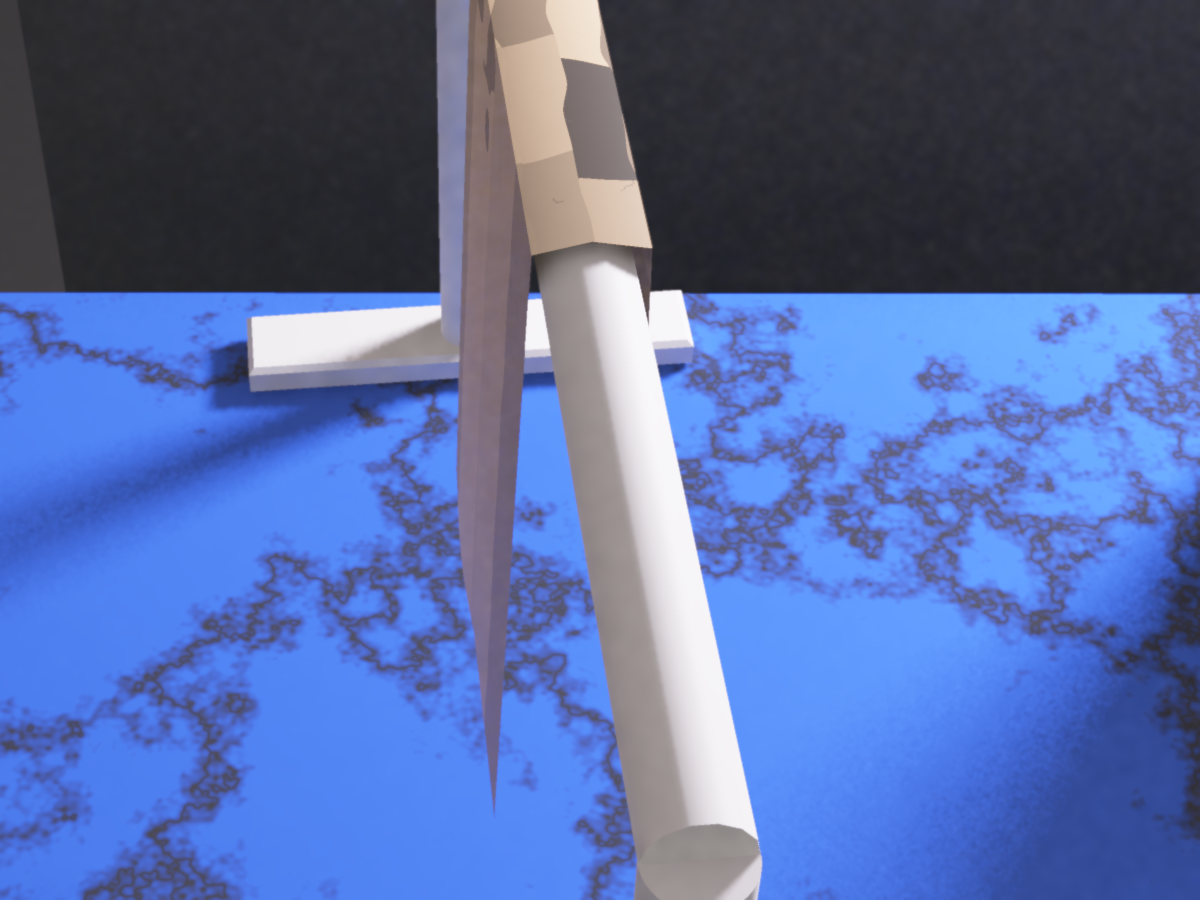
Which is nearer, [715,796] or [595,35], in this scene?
[715,796]

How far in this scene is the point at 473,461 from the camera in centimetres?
64.0

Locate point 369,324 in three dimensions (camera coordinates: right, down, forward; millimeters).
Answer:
(-84, -45, 868)

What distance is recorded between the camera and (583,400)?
463 millimetres

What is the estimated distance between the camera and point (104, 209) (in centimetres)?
107.9

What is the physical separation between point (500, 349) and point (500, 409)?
15 millimetres

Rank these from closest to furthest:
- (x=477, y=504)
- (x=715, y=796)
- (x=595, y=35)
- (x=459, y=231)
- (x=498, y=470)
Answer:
(x=715, y=796), (x=595, y=35), (x=498, y=470), (x=477, y=504), (x=459, y=231)

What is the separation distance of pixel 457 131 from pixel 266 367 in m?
0.120

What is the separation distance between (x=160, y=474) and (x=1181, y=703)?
0.352 m

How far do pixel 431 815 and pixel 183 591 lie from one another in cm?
12.3

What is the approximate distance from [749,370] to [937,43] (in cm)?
23.0

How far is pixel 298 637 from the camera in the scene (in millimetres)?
781

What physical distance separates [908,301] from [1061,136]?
20.5 centimetres

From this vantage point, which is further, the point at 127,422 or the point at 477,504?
the point at 127,422

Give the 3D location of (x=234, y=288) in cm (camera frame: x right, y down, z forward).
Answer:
(-17.0, -7.5, 111.6)

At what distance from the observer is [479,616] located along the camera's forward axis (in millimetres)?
649

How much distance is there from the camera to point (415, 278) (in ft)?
3.661

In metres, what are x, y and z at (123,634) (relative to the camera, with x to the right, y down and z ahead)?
(-0.155, 0.060, 0.780)

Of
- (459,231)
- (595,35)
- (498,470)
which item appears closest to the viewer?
(595,35)

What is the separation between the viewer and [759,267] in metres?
1.119

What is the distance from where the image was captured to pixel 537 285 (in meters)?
1.122

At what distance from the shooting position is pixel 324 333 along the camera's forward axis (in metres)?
0.864

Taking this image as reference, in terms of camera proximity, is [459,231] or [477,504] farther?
[459,231]
